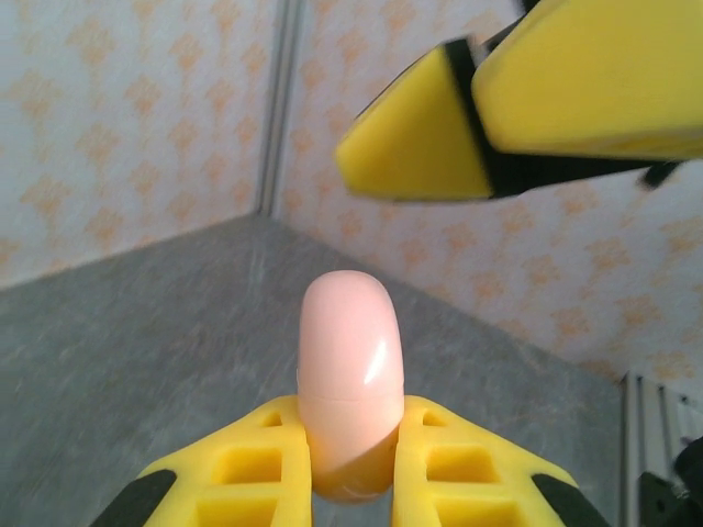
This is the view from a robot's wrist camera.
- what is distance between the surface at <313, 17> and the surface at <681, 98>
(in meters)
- approx 0.808 m
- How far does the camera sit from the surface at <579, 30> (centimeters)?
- I'd estimate 6.6 cm.
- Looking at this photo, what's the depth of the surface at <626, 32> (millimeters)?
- Around 64 mm.
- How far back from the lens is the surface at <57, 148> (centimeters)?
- Around 54.6 cm.
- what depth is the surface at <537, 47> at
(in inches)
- 2.7 in or so.
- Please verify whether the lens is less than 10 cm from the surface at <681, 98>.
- Yep
